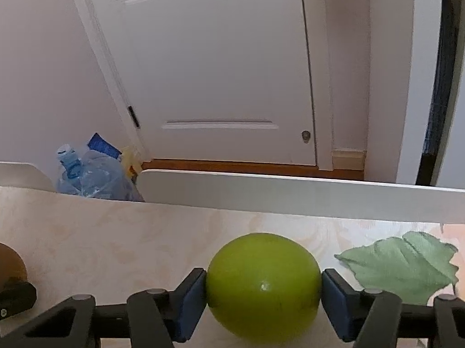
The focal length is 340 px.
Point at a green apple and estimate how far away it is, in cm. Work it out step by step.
Location: (263, 281)
Edges: (206, 288), (320, 288)
Span in the image = 320 - 206 = 114 px
Actual span ≈ 4.2 cm
Distance from the camera = focal length × actual span / span in the image = 340 × 4.2 / 114 = 12.5 cm
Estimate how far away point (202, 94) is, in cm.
118.8
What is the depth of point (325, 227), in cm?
19.4
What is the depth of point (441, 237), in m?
0.173
